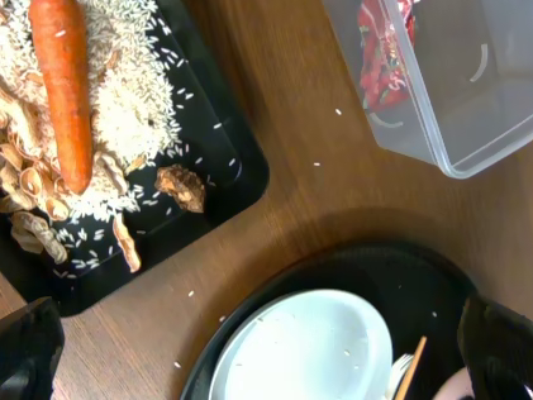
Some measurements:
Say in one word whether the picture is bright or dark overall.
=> Bright
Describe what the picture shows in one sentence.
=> A wooden table seen from above holds a black tray with a carrot, white rice and brown dried pieces, a clear plastic container with a red item inside, and a round black tray with a pale bowl on it, with dark gripper fingers at the lower edges.
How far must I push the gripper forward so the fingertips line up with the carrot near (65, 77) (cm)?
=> 19.1
